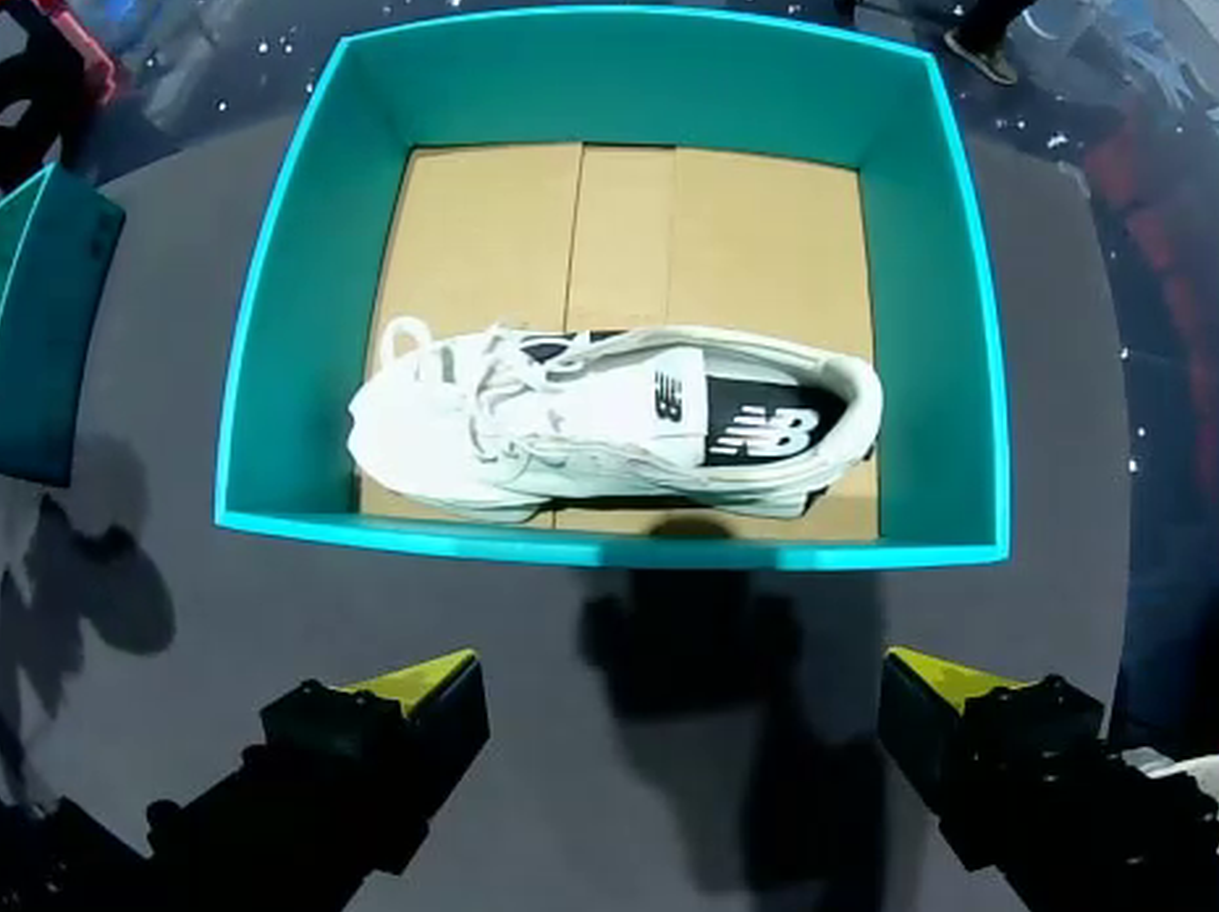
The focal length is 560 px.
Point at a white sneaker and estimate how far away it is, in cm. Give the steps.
Location: (499, 423)
Edges: (612, 495), (618, 333)
Span in the image = sqrt((618 - 612)**2 + (495 - 333)**2) = 162 px
Actual span ~ 7.5 cm
Depth = focal length * actual span / span in the image = 560 * 7.5 / 162 = 25.9 cm
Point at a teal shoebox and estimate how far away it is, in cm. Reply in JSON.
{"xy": [562, 74], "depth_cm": 28.7}
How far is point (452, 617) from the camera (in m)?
0.33
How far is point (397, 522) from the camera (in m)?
0.30
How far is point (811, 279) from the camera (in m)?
0.37
